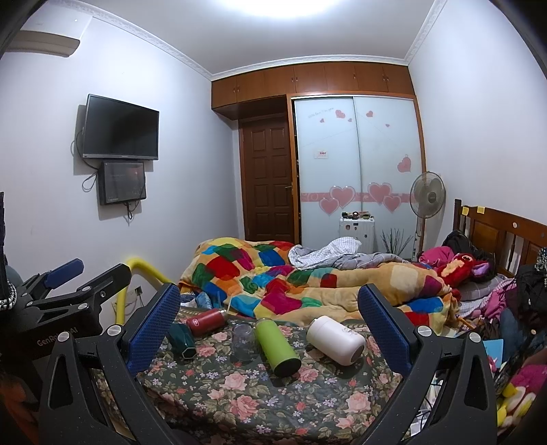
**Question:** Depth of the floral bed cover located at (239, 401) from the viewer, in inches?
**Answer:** 13.0in

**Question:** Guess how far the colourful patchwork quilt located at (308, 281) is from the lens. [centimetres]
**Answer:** 99.0cm

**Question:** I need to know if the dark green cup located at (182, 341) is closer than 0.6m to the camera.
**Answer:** yes

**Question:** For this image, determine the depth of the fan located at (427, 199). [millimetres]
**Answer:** 1446mm

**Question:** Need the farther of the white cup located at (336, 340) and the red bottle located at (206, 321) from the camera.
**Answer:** the red bottle

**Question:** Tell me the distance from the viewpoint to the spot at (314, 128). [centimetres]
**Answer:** 214.1cm

